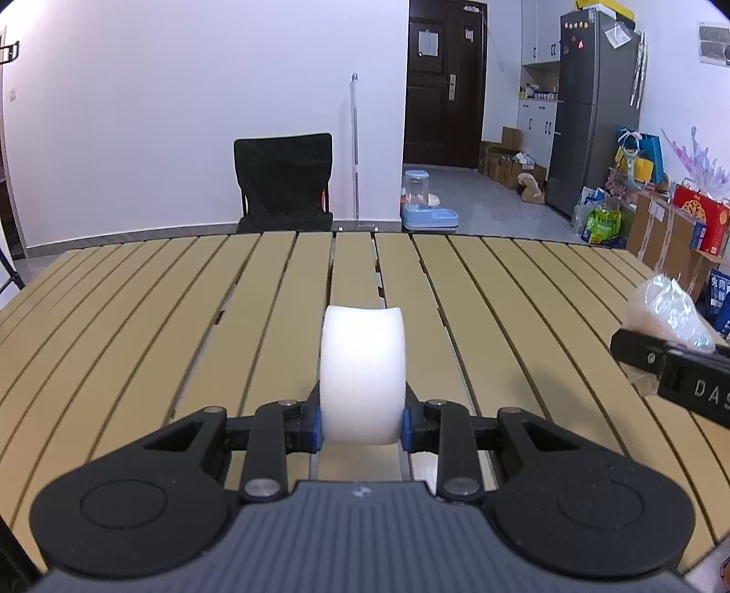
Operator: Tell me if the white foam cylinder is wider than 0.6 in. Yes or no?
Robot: Yes.
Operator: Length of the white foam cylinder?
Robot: Approximately 2.0 in.
